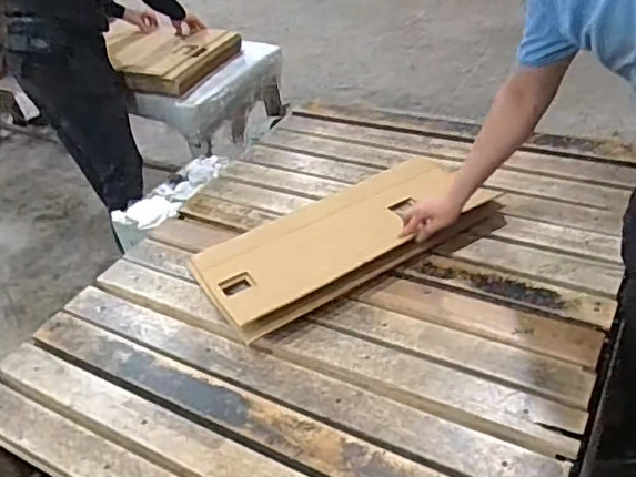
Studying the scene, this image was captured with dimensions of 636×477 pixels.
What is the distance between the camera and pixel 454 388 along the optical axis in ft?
3.746

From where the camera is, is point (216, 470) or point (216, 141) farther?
point (216, 141)

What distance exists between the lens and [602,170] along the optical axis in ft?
5.163

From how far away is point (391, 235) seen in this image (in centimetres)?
147.4

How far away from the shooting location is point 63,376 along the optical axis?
1302 mm

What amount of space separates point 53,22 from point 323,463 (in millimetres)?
1426

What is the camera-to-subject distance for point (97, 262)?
96.91 inches

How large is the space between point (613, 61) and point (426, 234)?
549mm

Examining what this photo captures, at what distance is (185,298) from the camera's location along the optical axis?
1.445 metres

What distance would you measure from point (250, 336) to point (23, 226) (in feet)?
5.968

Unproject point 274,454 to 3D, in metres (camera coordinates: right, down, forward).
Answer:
(-0.076, 0.382, 1.103)

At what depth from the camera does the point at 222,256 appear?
151.9 centimetres

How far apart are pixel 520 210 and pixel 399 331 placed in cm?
46.3

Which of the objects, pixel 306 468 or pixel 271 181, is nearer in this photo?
pixel 306 468

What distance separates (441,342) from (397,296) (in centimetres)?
16.6

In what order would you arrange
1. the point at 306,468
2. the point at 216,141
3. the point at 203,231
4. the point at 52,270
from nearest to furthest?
the point at 306,468, the point at 203,231, the point at 216,141, the point at 52,270

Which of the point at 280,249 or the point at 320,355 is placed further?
the point at 280,249

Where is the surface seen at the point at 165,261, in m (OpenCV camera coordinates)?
(-0.374, 0.056, 1.557)

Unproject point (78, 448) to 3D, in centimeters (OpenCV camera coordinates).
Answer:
(-44.9, 39.5, 119.6)

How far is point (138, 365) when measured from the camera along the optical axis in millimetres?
1303

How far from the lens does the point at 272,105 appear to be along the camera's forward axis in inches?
91.12

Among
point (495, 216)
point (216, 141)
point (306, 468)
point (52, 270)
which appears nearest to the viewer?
point (306, 468)

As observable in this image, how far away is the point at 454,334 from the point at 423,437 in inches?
9.43
